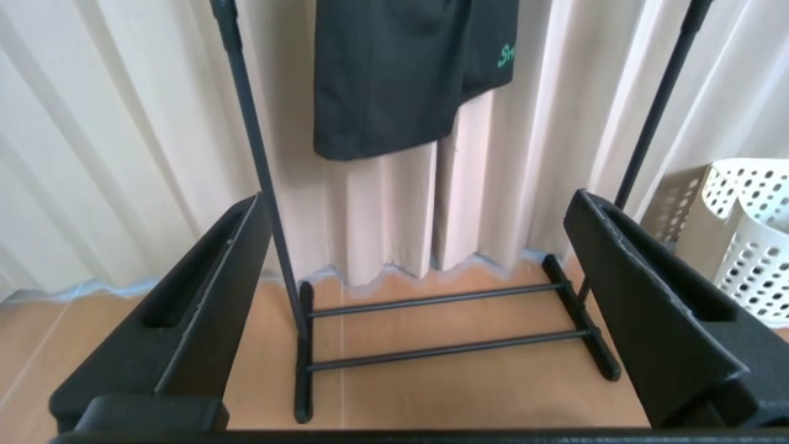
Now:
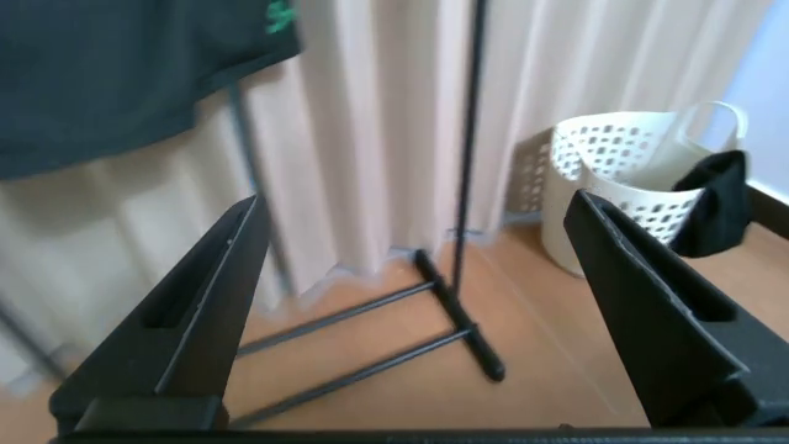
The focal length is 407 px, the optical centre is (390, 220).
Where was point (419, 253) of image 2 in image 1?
[549, 257]
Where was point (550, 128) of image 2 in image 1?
[705, 166]
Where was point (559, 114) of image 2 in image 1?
[717, 153]
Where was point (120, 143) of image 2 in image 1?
[416, 141]
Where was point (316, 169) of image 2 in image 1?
[485, 170]
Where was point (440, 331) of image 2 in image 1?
[561, 326]
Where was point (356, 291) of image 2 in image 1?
[489, 278]
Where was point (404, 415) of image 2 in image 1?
[524, 386]
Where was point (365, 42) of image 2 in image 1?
[557, 75]
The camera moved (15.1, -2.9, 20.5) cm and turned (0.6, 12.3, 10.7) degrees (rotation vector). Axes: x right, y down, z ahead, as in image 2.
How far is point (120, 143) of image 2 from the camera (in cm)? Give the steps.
In image 1: (416, 141)
Lens distortion: small
With the camera's turn undone = (416, 141) rotated by (-0.6, -12.3, -10.7) degrees = (314, 149)
Disparity in x = 314 − 120 = 194 px
Pixels from centre = 314 − 390 = -76 px
Depth = (focal length × move right − pixels from centre × move ahead) / disparity = (407 × 15.1 − (-76) × 20.5) / 194 = (6145.7 − (-1558)) / 194 = 7703.7 / 194 = 39.7 cm
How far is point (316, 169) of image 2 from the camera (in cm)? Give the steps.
In image 1: (485, 170)
Lens distortion: small
With the camera's turn undone = (485, 170) rotated by (-0.6, -12.3, -10.7) degrees = (386, 167)
Disparity in x = 386 − 316 = 70 px
Pixels from centre = 386 − 390 = -4 px
Depth = (focal length × move right − pixels from centre × move ahead) / disparity = (407 × 15.1 − (-4) × 20.5) / 70 = (6145.7 − (-82)) / 70 = 6227.7 / 70 = 89.0 cm
